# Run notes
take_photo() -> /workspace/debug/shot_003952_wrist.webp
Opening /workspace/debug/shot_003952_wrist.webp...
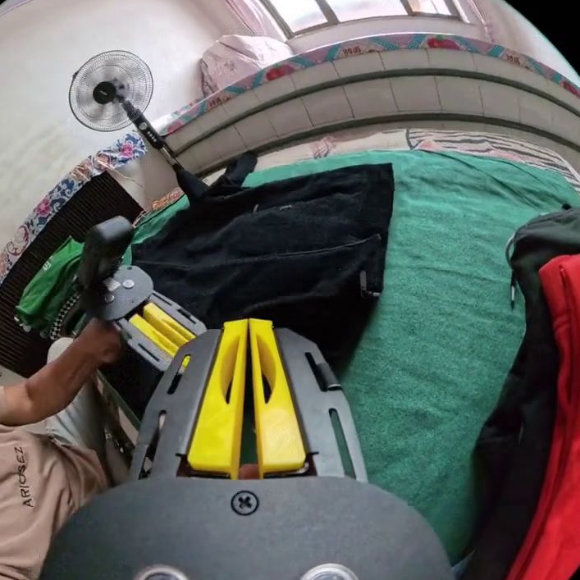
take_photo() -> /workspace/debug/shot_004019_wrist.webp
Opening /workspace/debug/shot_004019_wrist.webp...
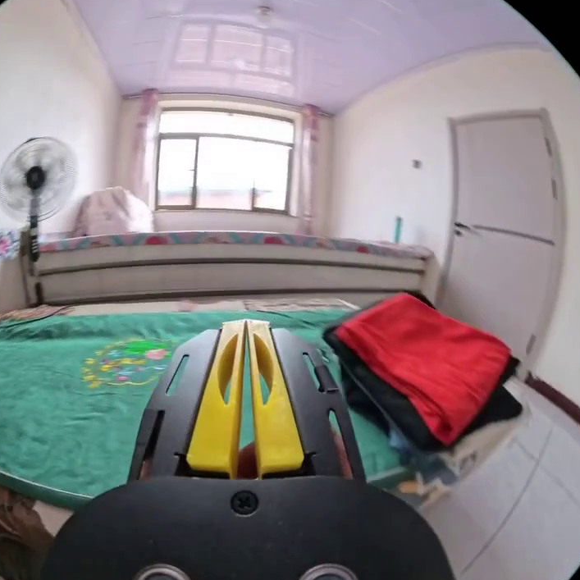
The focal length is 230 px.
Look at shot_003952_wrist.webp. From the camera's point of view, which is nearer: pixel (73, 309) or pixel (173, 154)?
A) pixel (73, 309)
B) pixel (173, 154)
A

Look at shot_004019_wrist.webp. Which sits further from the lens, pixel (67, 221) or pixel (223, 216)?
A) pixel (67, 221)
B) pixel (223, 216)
B

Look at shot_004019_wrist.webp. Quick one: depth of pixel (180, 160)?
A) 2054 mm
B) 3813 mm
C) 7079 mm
B

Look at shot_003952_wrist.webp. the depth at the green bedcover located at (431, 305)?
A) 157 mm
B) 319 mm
B

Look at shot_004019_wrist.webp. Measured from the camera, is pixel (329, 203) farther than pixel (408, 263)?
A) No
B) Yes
B

